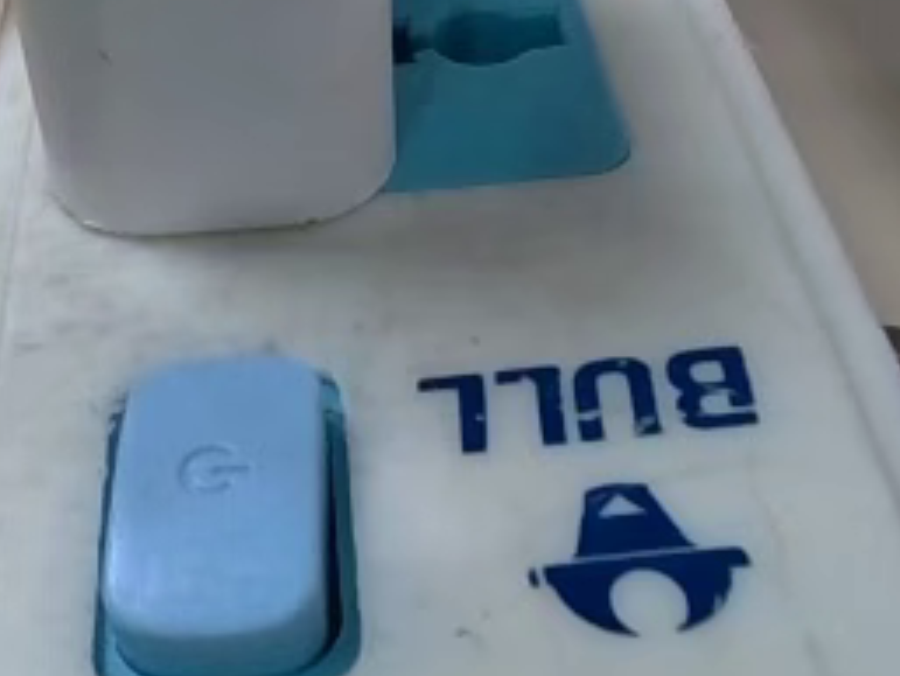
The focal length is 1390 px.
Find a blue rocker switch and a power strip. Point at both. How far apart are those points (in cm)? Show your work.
Blue rocker switch: at (218, 481), depth ≈ 6.8 cm
Power strip: at (688, 621), depth ≈ 6.5 cm
Difference across the image ≈ 2.3 cm
Depth difference = 6.8 − 6.5 = 0.3 cm
Straight-line distance = √(difference across the image² + depth difference²) = √(2.3² + 0.3²) = 2.3 cm
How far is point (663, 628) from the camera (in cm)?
6.5
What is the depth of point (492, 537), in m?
0.069
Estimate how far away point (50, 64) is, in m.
0.079
